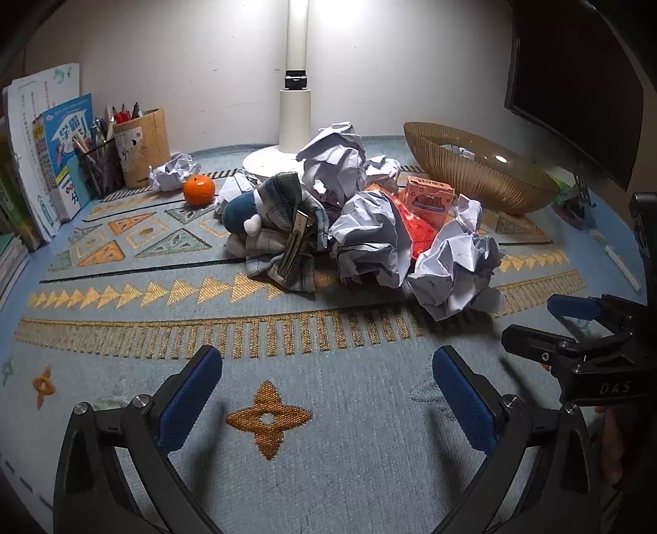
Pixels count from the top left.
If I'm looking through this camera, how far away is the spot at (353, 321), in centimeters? 16.0 cm
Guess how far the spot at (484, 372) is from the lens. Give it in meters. 0.131 m
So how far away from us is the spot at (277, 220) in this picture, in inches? 6.5 in
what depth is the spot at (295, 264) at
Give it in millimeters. 169 mm
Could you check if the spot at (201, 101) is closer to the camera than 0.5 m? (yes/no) yes
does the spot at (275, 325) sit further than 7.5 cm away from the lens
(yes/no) yes
